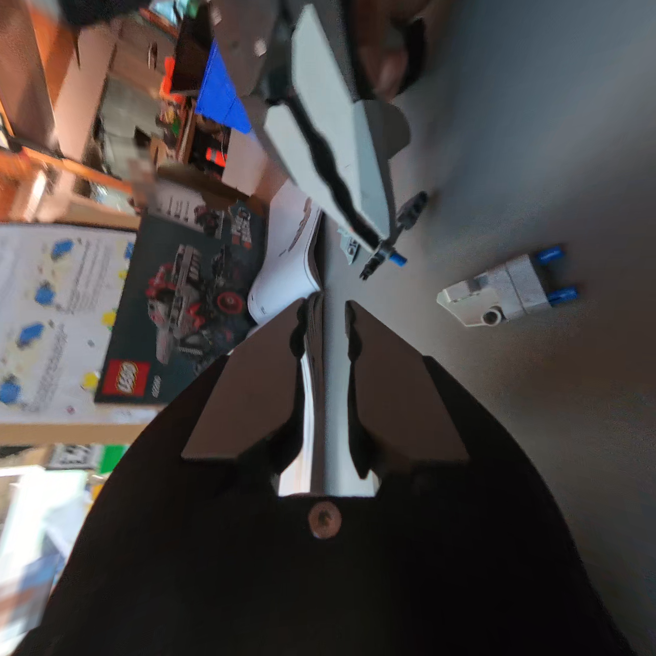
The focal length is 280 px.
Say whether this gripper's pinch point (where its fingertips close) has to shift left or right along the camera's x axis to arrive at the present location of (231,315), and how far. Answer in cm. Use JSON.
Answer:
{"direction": "left", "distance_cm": 11.3}

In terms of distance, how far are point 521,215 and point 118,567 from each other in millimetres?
172

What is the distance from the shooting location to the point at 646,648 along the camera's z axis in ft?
0.252

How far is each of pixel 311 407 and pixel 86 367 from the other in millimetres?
343

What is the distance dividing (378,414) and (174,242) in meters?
0.318

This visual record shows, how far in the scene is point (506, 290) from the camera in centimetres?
11.1

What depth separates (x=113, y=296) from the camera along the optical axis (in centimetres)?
39.5

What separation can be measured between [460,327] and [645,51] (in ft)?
0.386

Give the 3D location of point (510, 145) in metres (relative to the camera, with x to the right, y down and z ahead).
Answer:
(0.088, -0.088, 0.133)

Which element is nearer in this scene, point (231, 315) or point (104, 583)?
point (104, 583)

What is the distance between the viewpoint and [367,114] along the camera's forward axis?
0.394 ft

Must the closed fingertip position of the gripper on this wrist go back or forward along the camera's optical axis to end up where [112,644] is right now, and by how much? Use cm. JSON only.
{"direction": "back", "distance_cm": 11.5}

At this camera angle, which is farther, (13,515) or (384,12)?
(13,515)

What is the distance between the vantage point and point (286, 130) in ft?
0.503

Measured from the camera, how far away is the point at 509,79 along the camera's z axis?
139mm

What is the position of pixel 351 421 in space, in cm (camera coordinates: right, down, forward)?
(0.7, 2.6, 7.8)

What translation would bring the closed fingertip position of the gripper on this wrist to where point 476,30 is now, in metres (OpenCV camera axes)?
(0.087, -0.159, 0.009)

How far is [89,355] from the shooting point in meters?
0.368

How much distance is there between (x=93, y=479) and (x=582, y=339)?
9.915 feet

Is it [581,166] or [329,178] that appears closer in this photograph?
[581,166]

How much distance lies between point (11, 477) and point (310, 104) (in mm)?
6205

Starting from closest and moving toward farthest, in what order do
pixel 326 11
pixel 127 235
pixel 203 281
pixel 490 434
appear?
1. pixel 490 434
2. pixel 326 11
3. pixel 203 281
4. pixel 127 235

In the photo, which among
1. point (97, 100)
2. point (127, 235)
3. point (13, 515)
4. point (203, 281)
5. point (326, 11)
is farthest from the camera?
point (97, 100)

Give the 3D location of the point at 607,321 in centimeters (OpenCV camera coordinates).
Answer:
(9.7, -0.2, 9.6)

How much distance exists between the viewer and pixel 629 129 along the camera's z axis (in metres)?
0.100

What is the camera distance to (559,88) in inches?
4.74

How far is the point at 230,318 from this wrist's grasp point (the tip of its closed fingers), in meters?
0.202
